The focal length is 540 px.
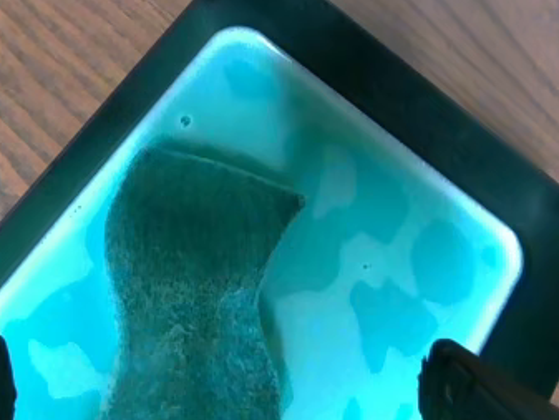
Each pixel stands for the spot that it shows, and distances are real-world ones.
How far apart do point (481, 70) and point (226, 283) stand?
0.554 ft

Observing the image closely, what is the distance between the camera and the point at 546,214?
224 millimetres

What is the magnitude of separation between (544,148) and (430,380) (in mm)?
208

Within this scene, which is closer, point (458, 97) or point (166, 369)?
point (166, 369)

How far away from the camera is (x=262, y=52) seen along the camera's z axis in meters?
0.228

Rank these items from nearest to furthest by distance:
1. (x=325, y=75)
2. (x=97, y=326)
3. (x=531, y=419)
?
1. (x=531, y=419)
2. (x=97, y=326)
3. (x=325, y=75)

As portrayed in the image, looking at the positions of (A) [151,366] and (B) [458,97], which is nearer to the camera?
(A) [151,366]

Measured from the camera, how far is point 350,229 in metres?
0.232

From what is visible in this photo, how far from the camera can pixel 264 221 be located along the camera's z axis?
19.1 centimetres

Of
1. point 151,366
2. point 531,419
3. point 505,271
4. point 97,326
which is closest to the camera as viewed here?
point 531,419

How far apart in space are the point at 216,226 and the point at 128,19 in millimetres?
102

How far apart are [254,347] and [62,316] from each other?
0.072 meters

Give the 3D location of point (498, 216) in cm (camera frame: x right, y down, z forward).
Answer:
(9.4, 0.2, 24.6)

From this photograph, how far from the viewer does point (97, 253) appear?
201 mm

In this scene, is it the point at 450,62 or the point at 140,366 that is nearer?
the point at 140,366

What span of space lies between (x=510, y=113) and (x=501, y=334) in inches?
4.07

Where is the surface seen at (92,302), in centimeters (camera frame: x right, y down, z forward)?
(-7.1, 3.5, 19.8)

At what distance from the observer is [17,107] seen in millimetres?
201

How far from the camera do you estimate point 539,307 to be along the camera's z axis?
236 mm

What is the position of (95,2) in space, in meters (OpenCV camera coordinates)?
(-0.078, -0.088, 0.216)

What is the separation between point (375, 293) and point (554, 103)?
13.6 centimetres

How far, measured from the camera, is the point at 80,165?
7.70 inches

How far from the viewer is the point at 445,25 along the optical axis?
0.868 ft
